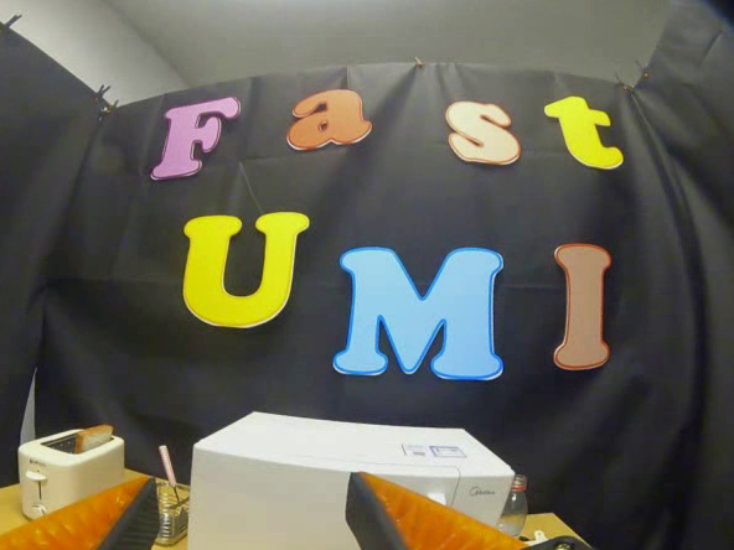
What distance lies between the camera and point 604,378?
0.756 meters

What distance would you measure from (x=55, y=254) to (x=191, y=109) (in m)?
0.658

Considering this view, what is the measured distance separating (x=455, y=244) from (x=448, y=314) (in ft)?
0.553

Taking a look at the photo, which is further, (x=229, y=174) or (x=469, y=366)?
(x=229, y=174)

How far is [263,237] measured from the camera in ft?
2.929

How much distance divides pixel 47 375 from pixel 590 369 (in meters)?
1.345

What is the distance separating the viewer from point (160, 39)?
195.0 centimetres

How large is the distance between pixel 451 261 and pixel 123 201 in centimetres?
87.6

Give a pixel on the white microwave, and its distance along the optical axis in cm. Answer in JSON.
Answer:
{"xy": [309, 502], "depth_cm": 39.8}

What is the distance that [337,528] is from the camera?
388 millimetres

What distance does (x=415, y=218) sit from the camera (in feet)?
2.876

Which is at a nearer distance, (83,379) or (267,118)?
(83,379)

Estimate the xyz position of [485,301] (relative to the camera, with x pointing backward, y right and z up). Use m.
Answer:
(-0.801, 0.242, -0.055)

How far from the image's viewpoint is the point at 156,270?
887mm

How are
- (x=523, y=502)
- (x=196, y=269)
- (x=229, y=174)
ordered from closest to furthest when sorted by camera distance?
(x=523, y=502) → (x=196, y=269) → (x=229, y=174)

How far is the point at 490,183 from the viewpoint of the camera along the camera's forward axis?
0.898 metres

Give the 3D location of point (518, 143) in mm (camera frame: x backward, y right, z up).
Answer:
(-941, 404, 384)

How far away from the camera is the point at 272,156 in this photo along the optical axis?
38.73 inches
